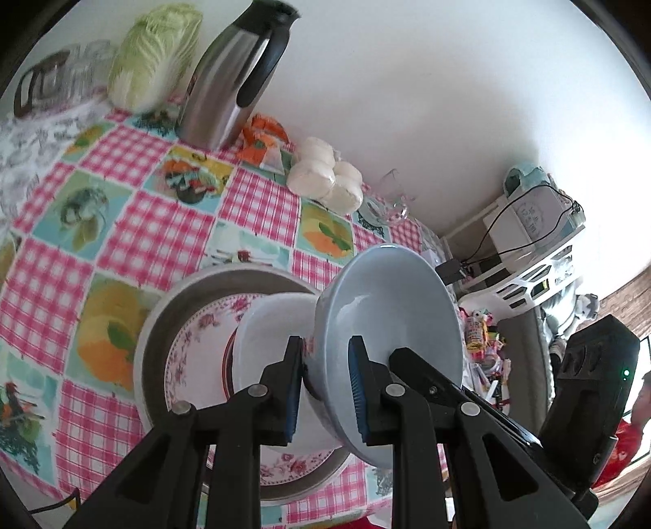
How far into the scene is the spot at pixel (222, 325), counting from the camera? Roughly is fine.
I'd estimate 22 centimeters.
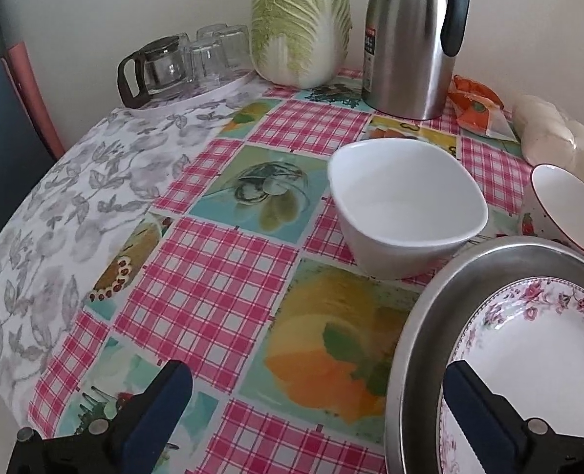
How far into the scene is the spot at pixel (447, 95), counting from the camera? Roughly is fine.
I'd estimate 38 centimeters.
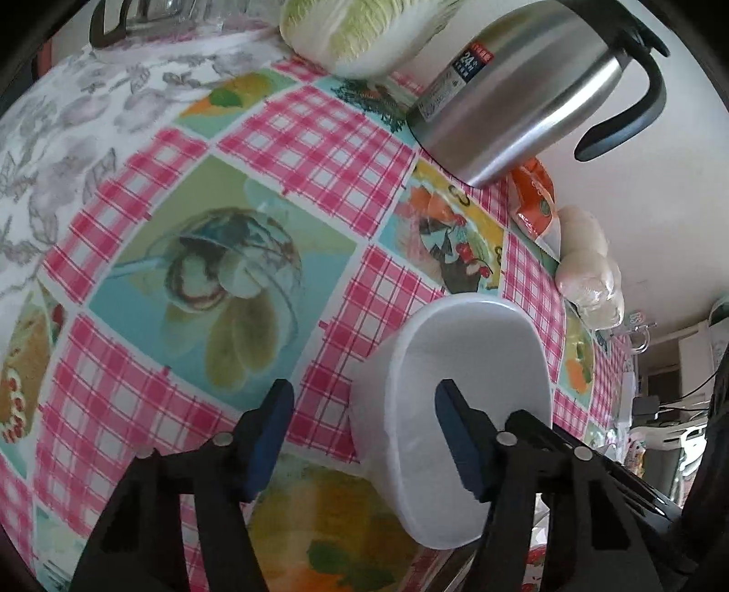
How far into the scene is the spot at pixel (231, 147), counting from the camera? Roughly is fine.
I'd estimate 14 centimeters.
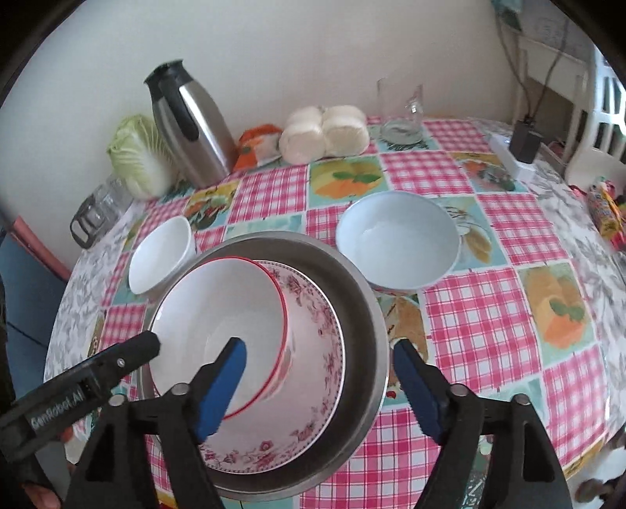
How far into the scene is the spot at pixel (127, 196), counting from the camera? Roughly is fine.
I'd estimate 47 centimeters.
